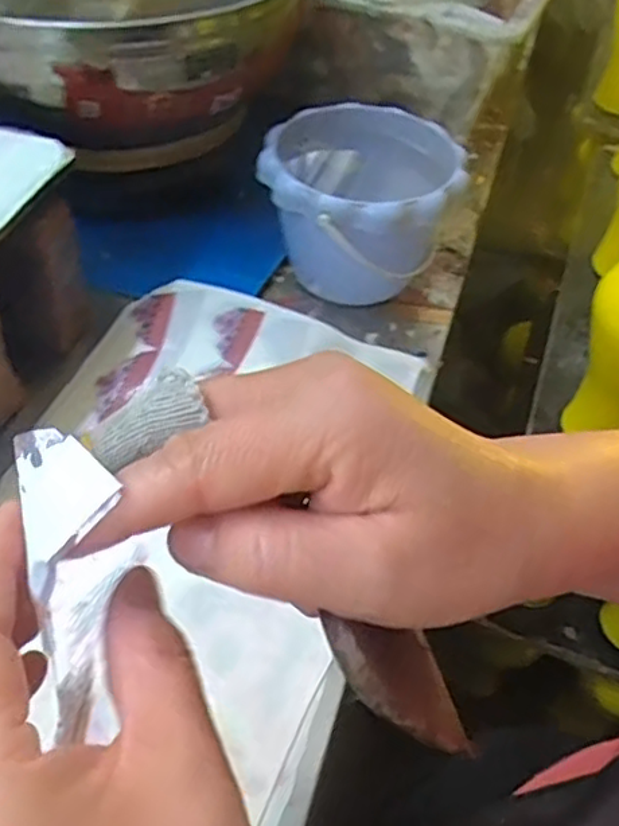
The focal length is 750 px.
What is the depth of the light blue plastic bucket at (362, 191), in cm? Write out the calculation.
Endpoints: (255, 176), (467, 176)
Actual size ≈ 17.5 cm
Size in the image = 467 - 255 = 212 px
Depth = focal length * actual size / size in the image = 750 * 17.5 / 212 = 61.9 cm
